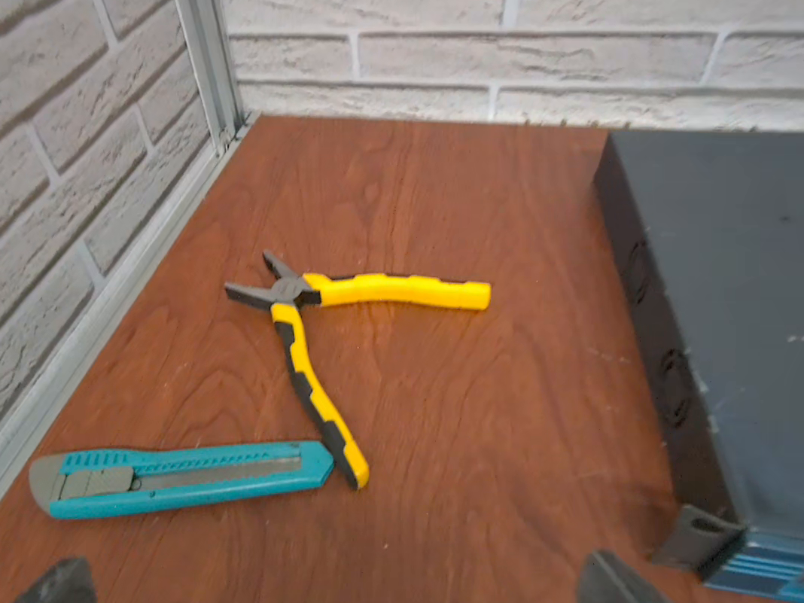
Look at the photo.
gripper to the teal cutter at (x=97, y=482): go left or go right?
left
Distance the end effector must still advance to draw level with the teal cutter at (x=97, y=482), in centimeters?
roughly 12.8 centimeters
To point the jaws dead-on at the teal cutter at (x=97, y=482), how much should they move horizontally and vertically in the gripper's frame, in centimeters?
left by 12.5 centimeters and down by 11.5 centimeters
